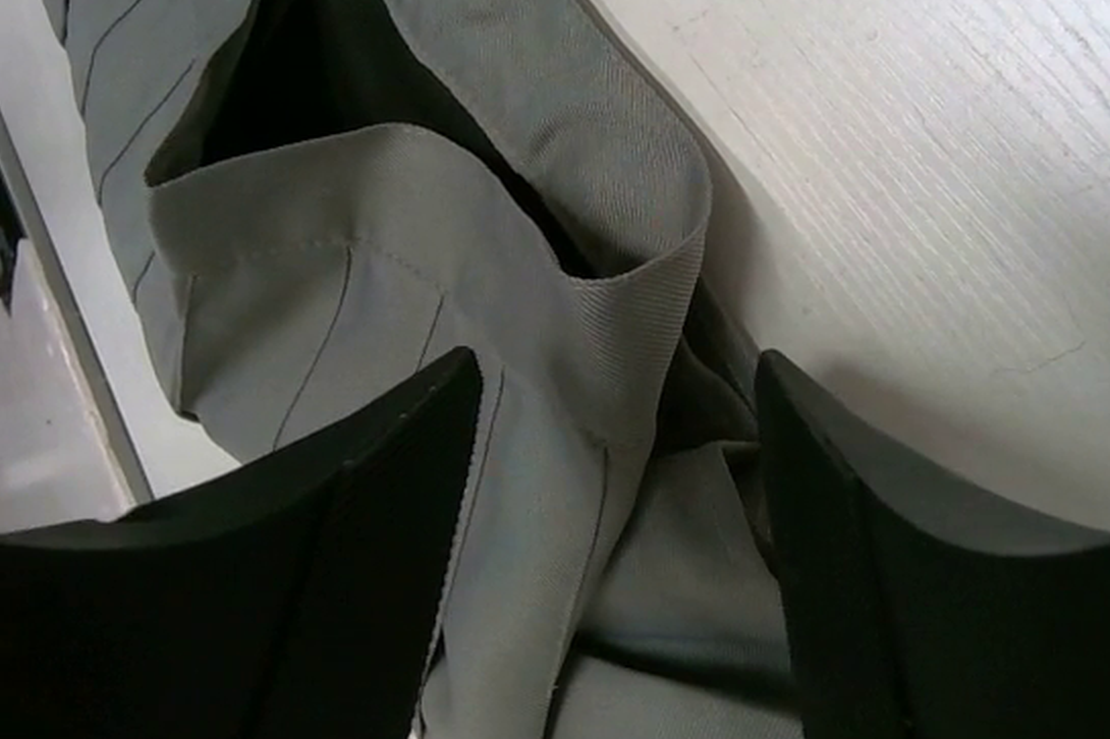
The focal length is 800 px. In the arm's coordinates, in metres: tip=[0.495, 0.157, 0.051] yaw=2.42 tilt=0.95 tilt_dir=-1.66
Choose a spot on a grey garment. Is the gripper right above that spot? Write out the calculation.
Grey garment: pixel (296, 275)
Going straight down, the gripper lands at: (623, 362)
Error right in the picture ≈ -0.127 m
Error up in the picture ≈ 0.002 m
Picture right, in the arm's axes = (cos(yaw), sin(yaw)) = (cos(2.42), sin(2.42)) = (-0.751, 0.661)
Picture up, in the arm's axes = (-sin(yaw), cos(yaw)) = (-0.661, -0.751)
Move = error right × picture right + error up × picture up = -0.127 × (-0.751, 0.661) + 0.002 × (-0.661, -0.751) = (0.094, -0.085) m
Goal = tip + move = (0.495, 0.157) + (0.094, -0.085) = (0.589, 0.072) m
Length of the move = √(0.094² + (-0.085)²) = 0.127 m
Lined up (within 0.02 m)? 0.127 ≥ 0.02, so no
